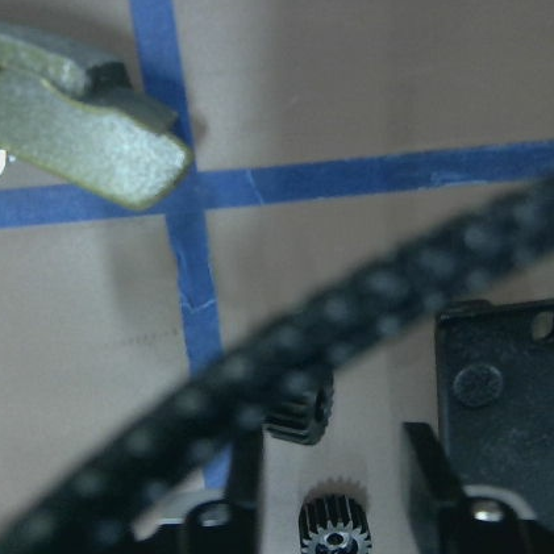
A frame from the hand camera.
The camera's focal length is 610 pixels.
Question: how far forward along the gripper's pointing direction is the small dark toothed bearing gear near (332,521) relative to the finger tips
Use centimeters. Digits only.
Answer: 2.1

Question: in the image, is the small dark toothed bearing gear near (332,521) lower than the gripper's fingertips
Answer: Yep.

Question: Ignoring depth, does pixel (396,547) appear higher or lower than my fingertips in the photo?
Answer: Lower.

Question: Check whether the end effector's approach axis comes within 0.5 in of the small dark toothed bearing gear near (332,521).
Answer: Nope.

